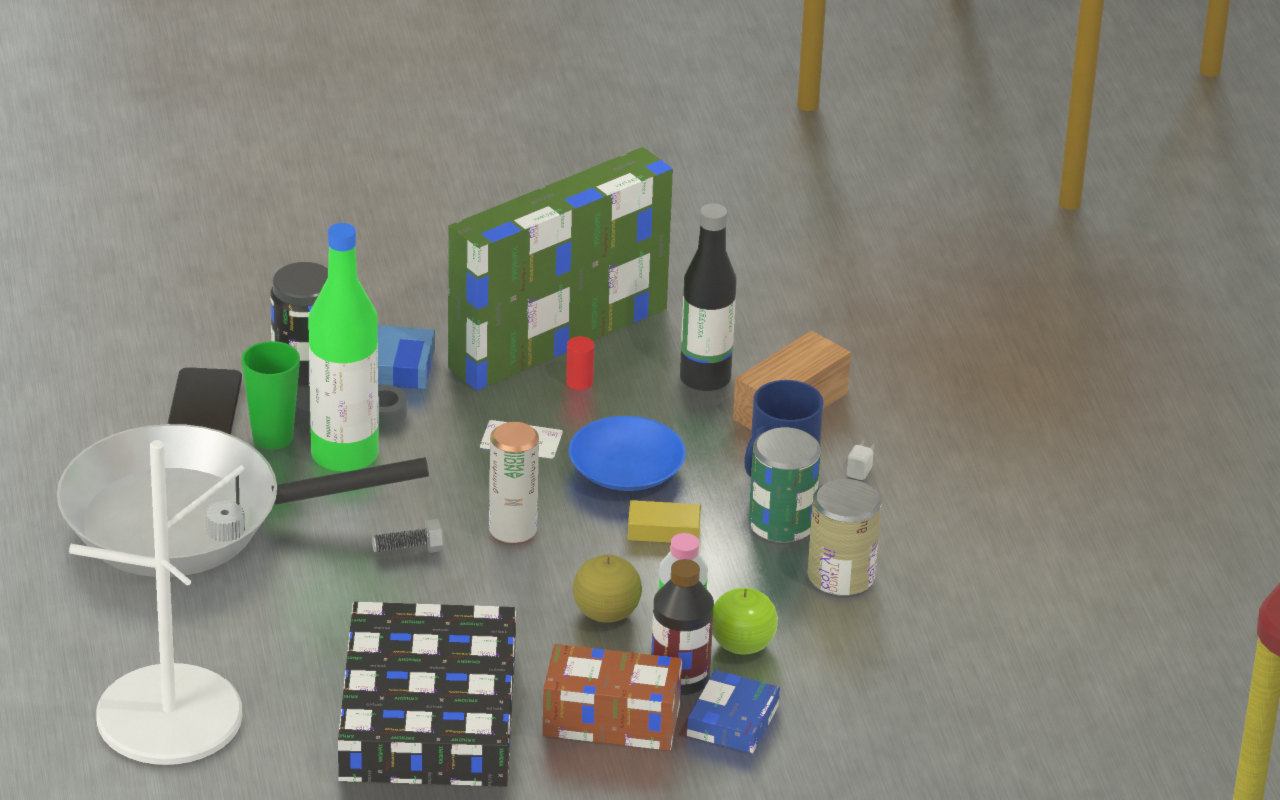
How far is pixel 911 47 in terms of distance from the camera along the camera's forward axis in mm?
5454

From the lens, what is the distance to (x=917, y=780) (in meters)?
4.305

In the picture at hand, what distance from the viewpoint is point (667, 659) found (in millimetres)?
4345

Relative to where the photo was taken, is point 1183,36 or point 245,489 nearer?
point 245,489

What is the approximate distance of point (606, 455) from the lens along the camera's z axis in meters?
4.724

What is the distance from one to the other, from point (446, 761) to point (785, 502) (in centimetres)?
54.1

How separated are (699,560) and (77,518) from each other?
698 mm

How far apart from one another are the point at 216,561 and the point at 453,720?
15.91 inches

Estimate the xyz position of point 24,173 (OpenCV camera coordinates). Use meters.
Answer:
(-0.758, -0.279, 5.152)

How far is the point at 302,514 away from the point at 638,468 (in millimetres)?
383

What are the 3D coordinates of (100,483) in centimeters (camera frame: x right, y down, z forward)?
(-59.9, 9.3, 464.4)

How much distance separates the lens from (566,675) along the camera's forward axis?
170.06 inches

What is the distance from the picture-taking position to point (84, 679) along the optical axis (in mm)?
4391

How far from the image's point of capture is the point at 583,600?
4461 millimetres

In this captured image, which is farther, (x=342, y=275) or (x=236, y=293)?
(x=236, y=293)

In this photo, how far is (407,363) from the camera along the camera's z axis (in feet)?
15.781

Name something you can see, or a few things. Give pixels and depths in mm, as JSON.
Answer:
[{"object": "gear", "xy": [225, 521], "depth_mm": 4263}, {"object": "bottle", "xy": [685, 624], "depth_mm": 4344}]

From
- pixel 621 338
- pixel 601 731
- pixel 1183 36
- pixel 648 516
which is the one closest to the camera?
pixel 601 731
